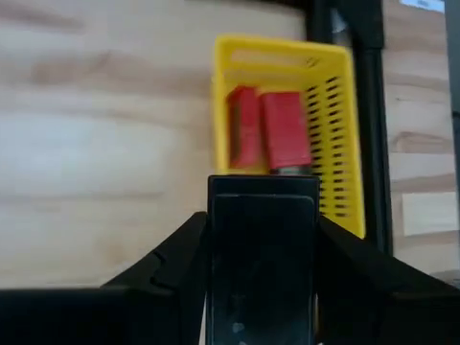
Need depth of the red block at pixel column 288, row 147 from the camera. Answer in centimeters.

Relative to the camera, the red block at pixel column 288, row 147 sits at a depth of 24.8 cm.

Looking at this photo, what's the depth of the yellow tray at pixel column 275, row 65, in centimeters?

The range from the camera to the yellow tray at pixel column 275, row 65 is 25.1 cm.

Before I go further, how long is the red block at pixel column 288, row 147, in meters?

The object referred to as the red block at pixel column 288, row 147 is roughly 0.060 m long.

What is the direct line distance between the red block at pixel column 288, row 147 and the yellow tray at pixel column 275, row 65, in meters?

The 3D distance between the red block at pixel column 288, row 147 and the yellow tray at pixel column 275, row 65 comes to 0.067 m.

